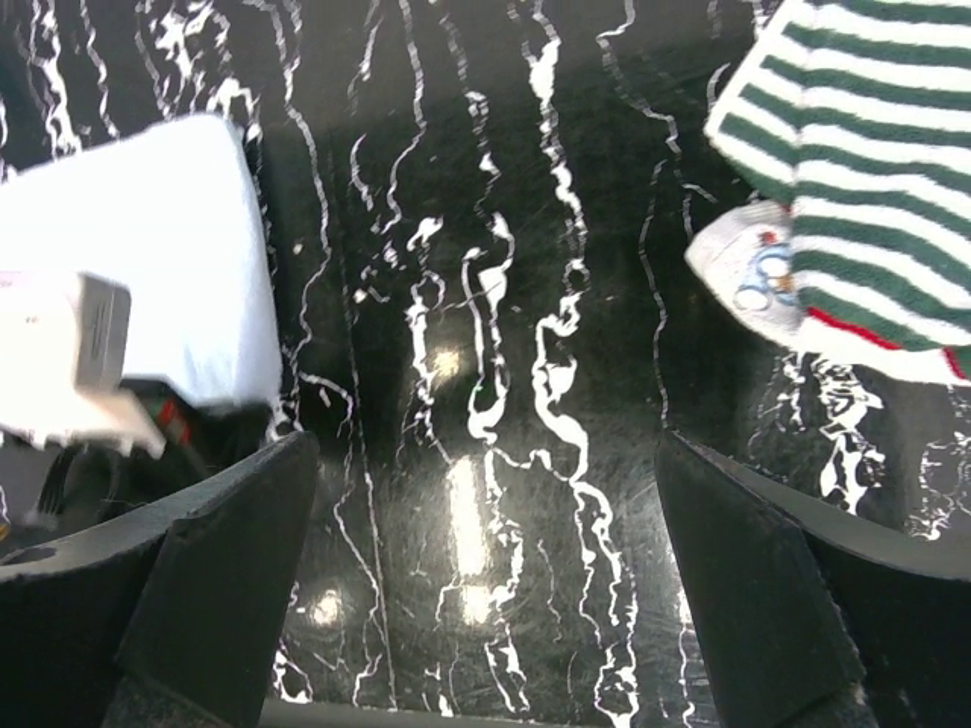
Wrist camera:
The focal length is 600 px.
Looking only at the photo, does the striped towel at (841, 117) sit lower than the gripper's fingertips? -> Nope.
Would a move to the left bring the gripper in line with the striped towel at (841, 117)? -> Nope
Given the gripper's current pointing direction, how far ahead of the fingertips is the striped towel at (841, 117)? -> That'd be 15.7 cm.
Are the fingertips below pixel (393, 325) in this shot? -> Yep.
